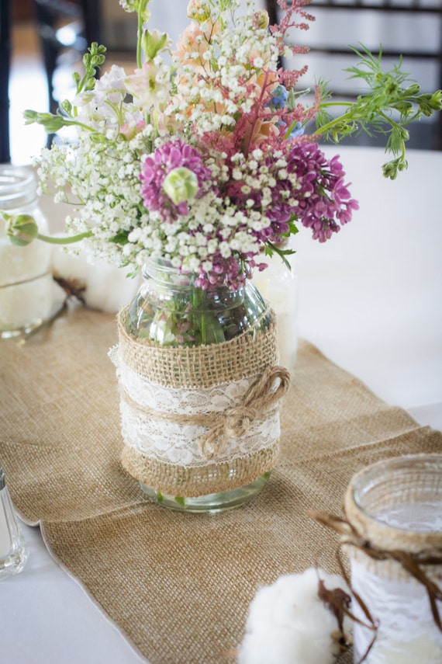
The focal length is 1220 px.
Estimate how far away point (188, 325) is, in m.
0.756
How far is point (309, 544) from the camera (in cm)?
75.5
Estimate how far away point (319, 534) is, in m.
0.763
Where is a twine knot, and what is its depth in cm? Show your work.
Position in the image: (245, 411)
Edges: (201, 453), (287, 370)
Size in the image = √((287 - 201)² + (453 - 370)²) = 120 px
Actual size ≈ 7.4 cm
Depth = focal length × actual size / size in the image = 1220 × 7.4 / 120 = 75.2 cm
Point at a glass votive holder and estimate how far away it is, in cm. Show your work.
Position in the image: (282, 303)
Edges: (276, 255), (291, 373)
Size in the image = √((291 - 276)² + (373 - 255)²) = 119 px
Actual size ≈ 9.0 cm
Depth = focal length × actual size / size in the image = 1220 × 9.0 / 119 = 92.3 cm
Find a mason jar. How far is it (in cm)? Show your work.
Position in the image: (199, 390)
Edges: (188, 276), (208, 509)
Size in the image = √((208 - 188)² + (509 - 276)²) = 234 px
Actual size ≈ 14.6 cm
Depth = focal length × actual size / size in the image = 1220 × 14.6 / 234 = 76.1 cm
